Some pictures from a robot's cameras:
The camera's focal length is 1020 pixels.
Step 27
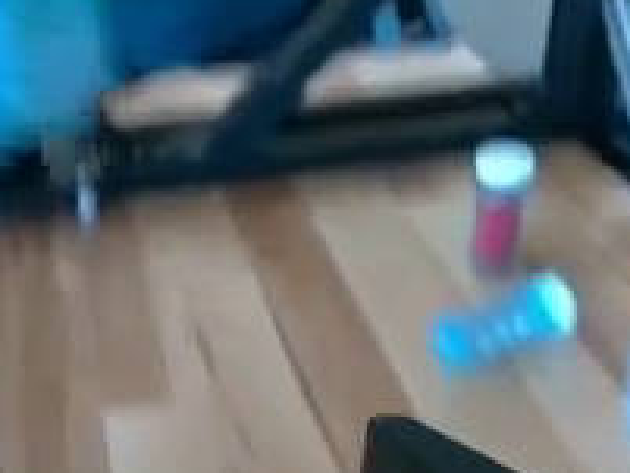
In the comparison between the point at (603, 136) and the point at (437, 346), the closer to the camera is the point at (437, 346).
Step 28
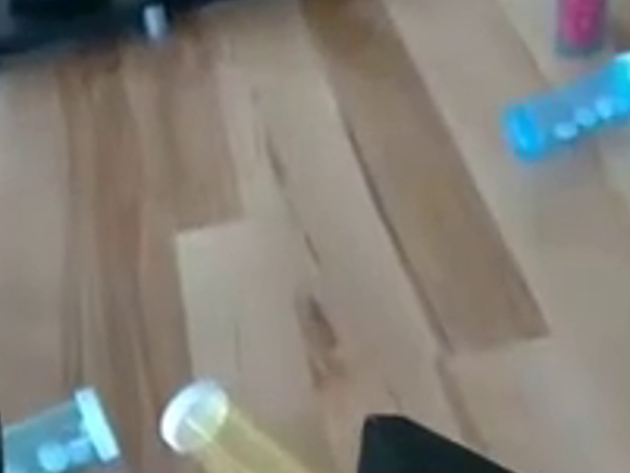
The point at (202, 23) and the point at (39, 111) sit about 11 centimeters from each other.
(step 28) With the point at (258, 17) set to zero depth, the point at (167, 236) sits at -14 centimeters.
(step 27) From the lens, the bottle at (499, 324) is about 48 centimeters away.
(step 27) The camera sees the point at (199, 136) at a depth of 63 centimeters.
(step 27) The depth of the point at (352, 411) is 45 centimeters.
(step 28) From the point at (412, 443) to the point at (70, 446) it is 28 centimeters.
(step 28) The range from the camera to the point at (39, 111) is 55 centimeters.
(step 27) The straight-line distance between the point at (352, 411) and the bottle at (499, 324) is 8 centimeters.
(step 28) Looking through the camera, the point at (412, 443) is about 10 centimeters away.
